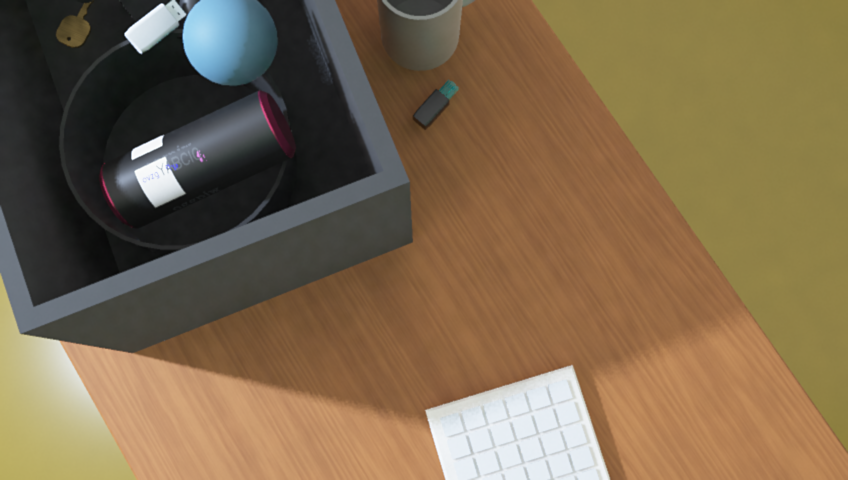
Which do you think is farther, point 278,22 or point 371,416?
point 278,22

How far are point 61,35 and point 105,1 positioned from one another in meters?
0.051

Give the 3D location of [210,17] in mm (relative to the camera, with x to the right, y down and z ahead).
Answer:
(-147, -153, 618)

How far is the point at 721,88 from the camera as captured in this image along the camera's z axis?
1.654 m

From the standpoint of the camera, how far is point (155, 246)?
2.156 feet

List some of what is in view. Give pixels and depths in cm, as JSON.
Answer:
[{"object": "ball", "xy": [230, 40], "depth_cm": 61.8}, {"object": "can", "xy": [197, 160], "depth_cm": 62.7}]

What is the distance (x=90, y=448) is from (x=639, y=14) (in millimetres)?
1256

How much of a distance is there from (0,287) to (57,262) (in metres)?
1.071

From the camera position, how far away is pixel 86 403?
5.079 ft

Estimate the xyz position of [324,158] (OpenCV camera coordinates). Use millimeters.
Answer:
(-89, -73, 800)

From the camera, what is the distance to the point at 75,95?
2.204 ft

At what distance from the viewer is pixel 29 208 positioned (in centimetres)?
62.1

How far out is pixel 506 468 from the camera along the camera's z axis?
742 millimetres

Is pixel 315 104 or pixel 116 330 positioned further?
pixel 315 104

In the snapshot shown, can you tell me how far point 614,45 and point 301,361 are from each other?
3.644ft

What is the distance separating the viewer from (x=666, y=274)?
2.577 feet

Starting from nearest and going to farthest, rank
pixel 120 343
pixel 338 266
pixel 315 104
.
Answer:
pixel 120 343
pixel 338 266
pixel 315 104

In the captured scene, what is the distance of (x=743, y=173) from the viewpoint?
1.625 m
